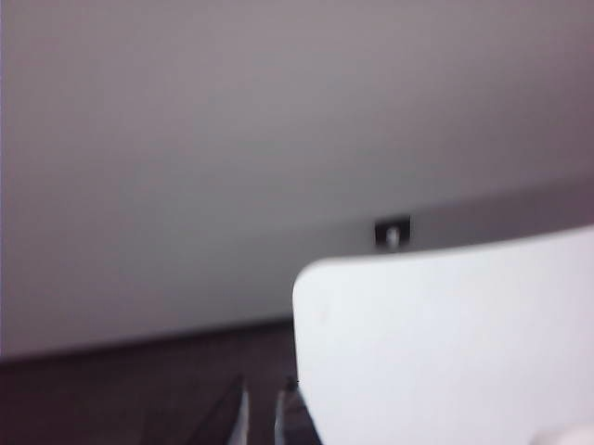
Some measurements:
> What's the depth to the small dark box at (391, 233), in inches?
around 41.3 in
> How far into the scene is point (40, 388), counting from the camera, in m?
around 1.361 m
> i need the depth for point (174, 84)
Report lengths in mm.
around 746 mm
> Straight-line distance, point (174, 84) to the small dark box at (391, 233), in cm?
around 60.3 cm
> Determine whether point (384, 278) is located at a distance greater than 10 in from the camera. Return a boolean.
true
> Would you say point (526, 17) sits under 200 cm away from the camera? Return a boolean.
true
